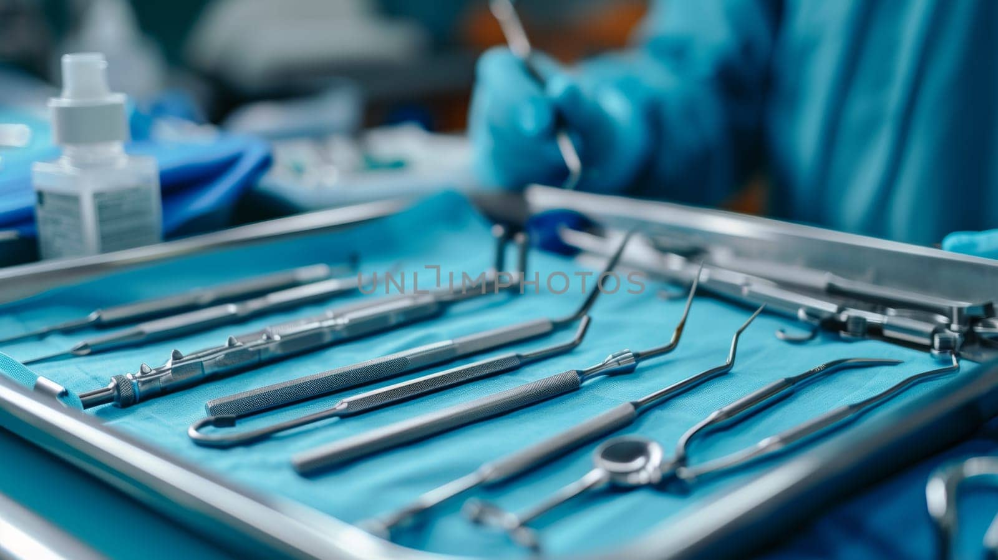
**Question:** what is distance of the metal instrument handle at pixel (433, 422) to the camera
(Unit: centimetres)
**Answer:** 43.0 centimetres.

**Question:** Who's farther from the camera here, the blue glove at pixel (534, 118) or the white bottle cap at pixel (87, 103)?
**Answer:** The blue glove.

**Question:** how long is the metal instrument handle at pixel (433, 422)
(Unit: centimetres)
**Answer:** 9.8 centimetres.

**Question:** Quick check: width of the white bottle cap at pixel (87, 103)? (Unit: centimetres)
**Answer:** 3.3 centimetres.

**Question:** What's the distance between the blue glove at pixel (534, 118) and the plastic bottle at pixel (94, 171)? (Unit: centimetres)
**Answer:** 25.0 centimetres.

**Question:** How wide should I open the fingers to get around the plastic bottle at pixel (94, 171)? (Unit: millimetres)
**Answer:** 55 millimetres.

